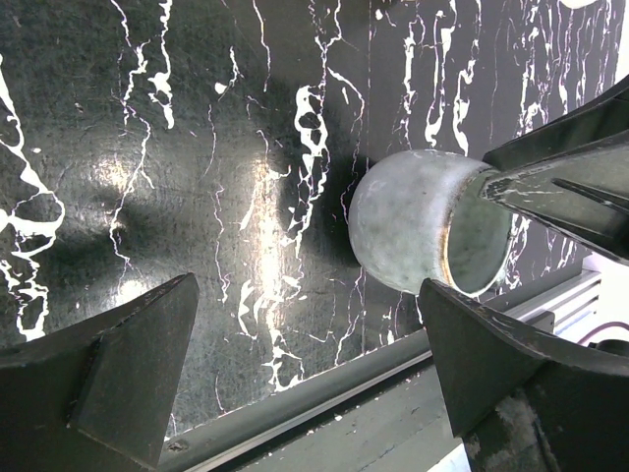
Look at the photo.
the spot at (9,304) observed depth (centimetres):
16.5
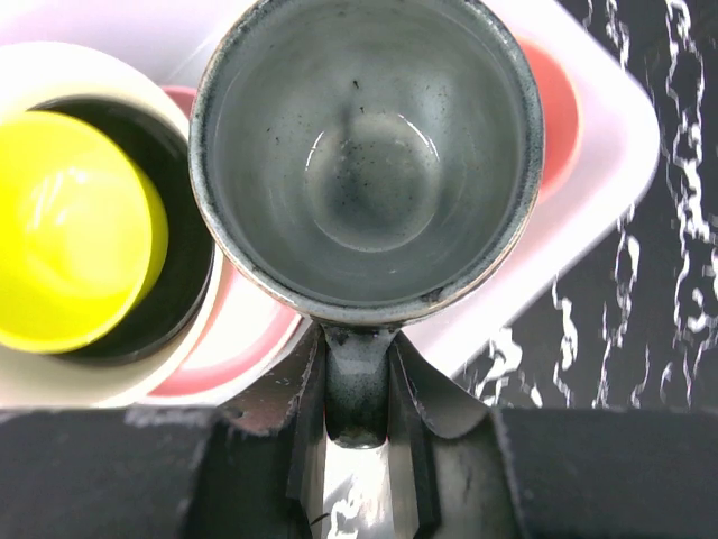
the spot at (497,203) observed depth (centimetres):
10.6
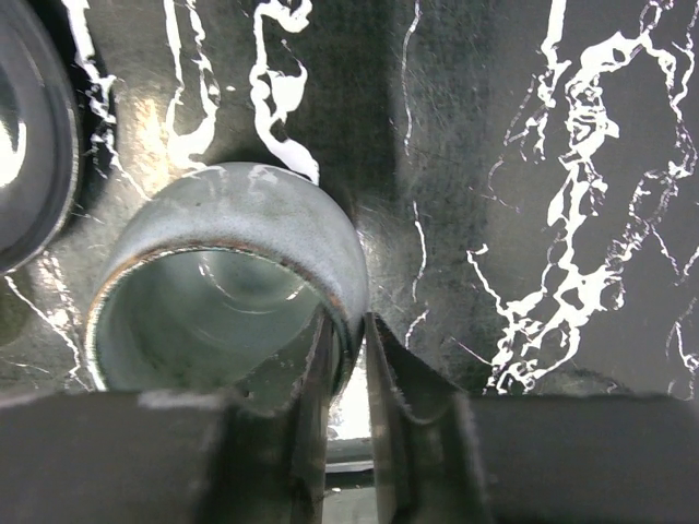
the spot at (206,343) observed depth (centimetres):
18.6
